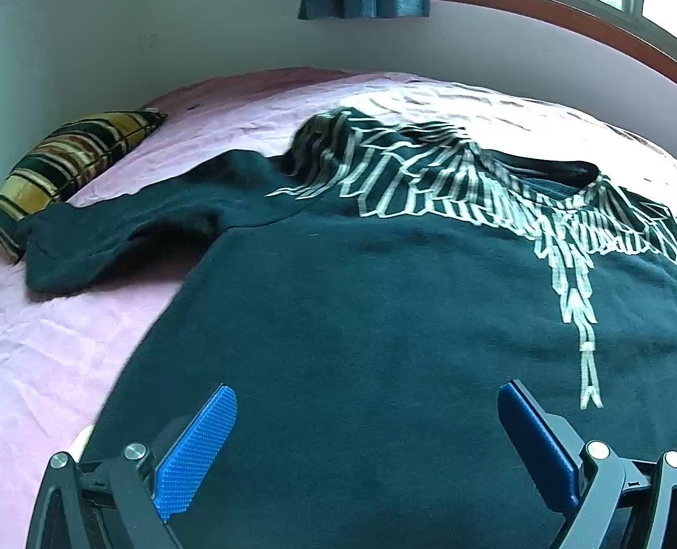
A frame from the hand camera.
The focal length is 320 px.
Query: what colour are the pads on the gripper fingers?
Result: the pads are blue.
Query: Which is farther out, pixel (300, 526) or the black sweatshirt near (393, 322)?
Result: black sweatshirt near (393, 322)
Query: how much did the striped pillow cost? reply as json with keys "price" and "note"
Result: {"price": null, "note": "can't tell the price from a photo"}
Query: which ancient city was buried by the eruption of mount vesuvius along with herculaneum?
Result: pompeii was buried along with herculaneum in 79 ad.
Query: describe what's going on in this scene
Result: a dark long-sleeved top with a pale feather-like print is spread out on a bed, with a striped pillow off to the left. two gripper fingers reach in from the bottom of the view, and there's a plain wall and part of a window behind the bed.
